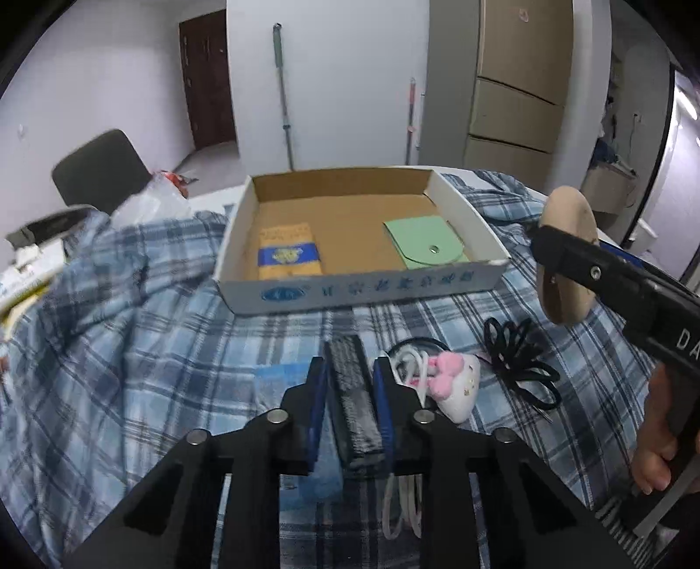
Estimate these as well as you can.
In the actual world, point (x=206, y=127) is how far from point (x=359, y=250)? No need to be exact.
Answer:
Around 4145 millimeters, point to point.
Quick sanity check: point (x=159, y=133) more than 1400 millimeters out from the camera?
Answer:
yes
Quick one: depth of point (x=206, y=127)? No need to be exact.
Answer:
Somewhere near 2935 millimeters.
